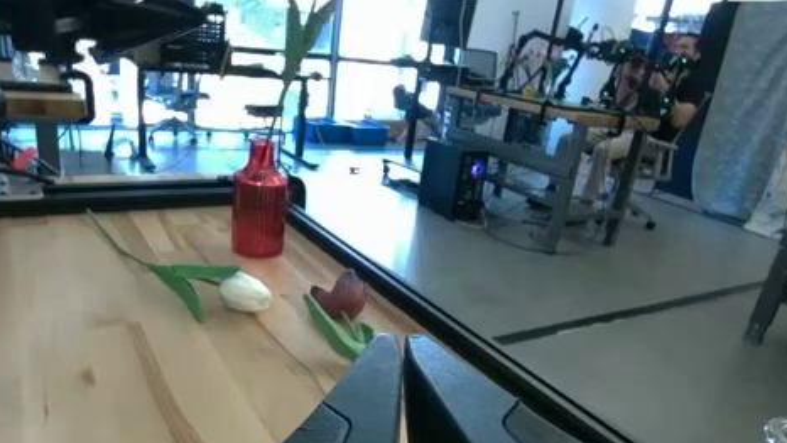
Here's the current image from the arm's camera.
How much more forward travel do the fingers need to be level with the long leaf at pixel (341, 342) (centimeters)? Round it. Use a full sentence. The approach depth from the fingertips to the long leaf at pixel (341, 342) is about 30 centimeters.
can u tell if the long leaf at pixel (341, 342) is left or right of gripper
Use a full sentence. With the gripper as reference, the long leaf at pixel (341, 342) sits to the left.
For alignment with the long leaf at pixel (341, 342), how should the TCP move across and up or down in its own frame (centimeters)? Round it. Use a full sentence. Aligning the claw with the long leaf at pixel (341, 342) in the end effector's frame takes 3 centimeters to the left and 15 centimeters down.
